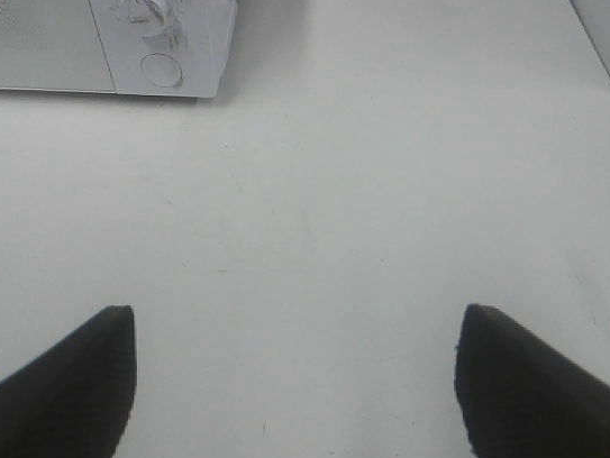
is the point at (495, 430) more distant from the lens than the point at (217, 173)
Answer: No.
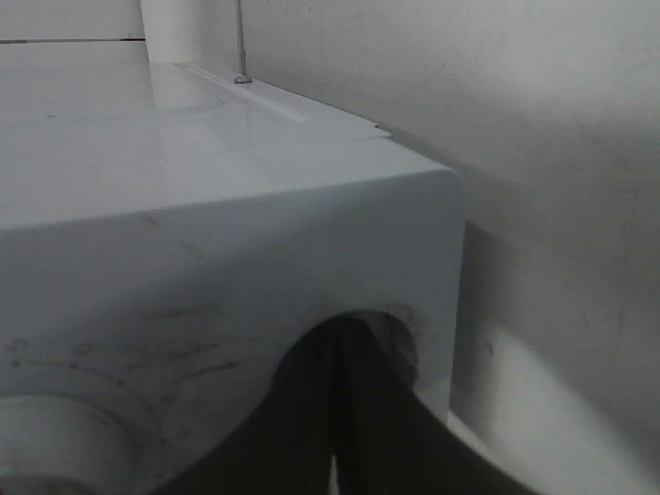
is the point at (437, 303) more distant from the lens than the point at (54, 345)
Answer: Yes.
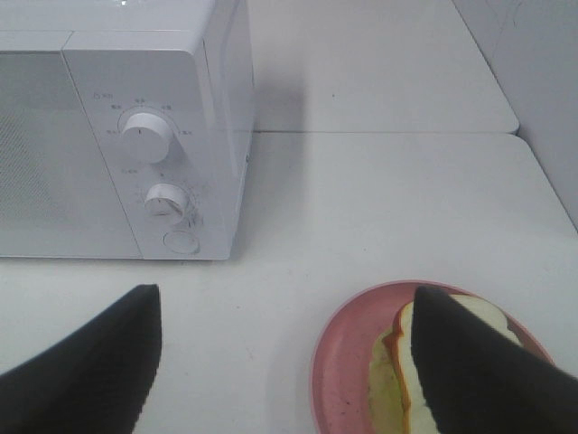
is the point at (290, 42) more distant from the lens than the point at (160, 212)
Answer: Yes.
